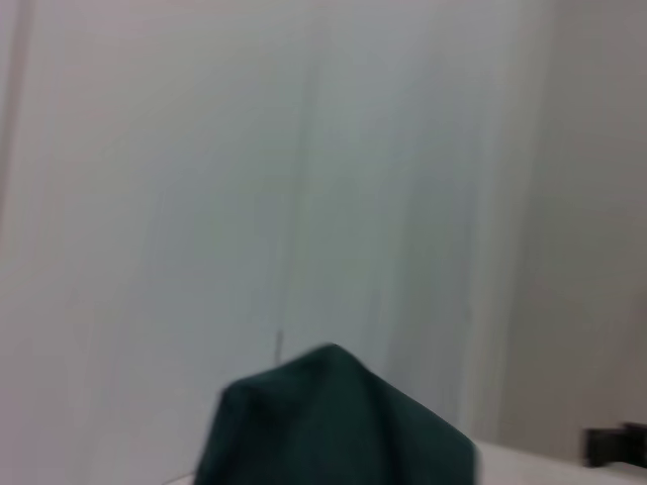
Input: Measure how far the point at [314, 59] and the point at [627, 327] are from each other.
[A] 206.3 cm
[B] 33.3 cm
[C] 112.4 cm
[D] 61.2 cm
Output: C
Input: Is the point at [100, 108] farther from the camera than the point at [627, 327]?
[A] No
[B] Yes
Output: A
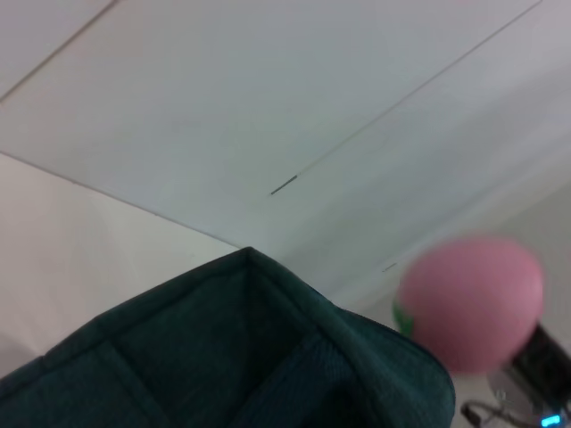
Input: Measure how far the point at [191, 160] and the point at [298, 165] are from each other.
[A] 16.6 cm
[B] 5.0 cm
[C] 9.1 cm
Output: A
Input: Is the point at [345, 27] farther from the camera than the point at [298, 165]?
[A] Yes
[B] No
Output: B
